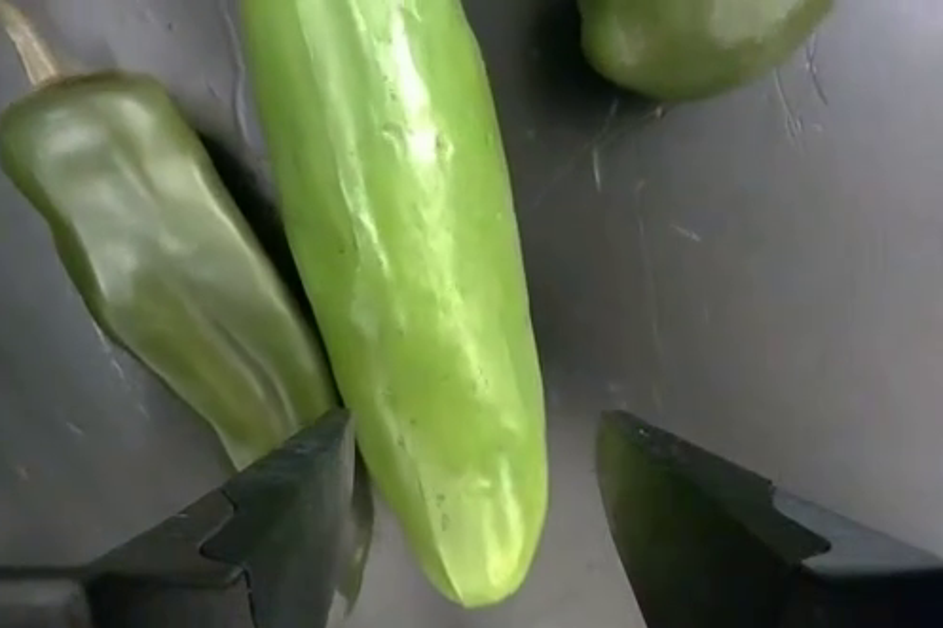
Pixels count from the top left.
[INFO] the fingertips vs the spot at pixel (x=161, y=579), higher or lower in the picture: higher
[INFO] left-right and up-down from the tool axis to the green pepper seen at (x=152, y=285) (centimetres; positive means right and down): (-6.7, -2.2)
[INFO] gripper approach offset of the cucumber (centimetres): 2.4
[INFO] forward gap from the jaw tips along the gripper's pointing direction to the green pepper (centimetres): 2.4
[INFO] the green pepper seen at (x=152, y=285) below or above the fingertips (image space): above
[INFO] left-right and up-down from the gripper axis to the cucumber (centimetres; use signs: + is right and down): (-1.8, -2.2)
